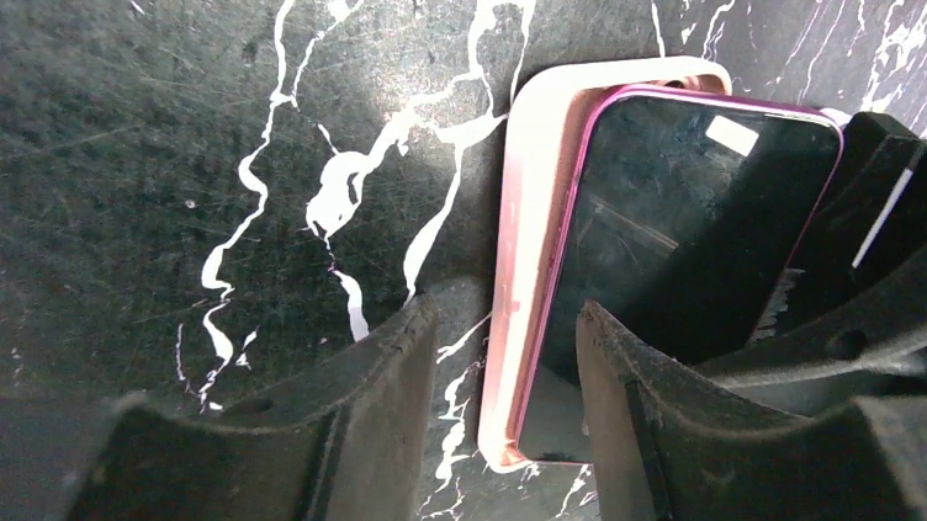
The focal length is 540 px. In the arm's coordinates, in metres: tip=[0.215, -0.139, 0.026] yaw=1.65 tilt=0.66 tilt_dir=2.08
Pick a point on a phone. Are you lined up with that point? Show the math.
Phone: pixel (702, 173)
Going straight down, the gripper lands at: (481, 283)
Offset right in the image ≈ 0.060 m
Offset up in the image ≈ 0.029 m
Image right, in the arm's axes = (cos(yaw), sin(yaw)) = (cos(1.65), sin(1.65)) = (-0.079, 0.997)
Image up, in the arm's axes = (-sin(yaw), cos(yaw)) = (-0.997, -0.079)
Move = offset right * image right + offset up * image up = 0.060 * (-0.079, 0.997) + 0.029 * (-0.997, -0.079) = (-0.034, 0.058) m
Target = tip + move = (0.215, -0.139) + (-0.034, 0.058) = (0.181, -0.081) m
Distance to move = sqrt((-0.034)^2 + 0.058^2) = 0.067 m
Lined up (within 0.02 m)? 0.067 >= 0.02, so no
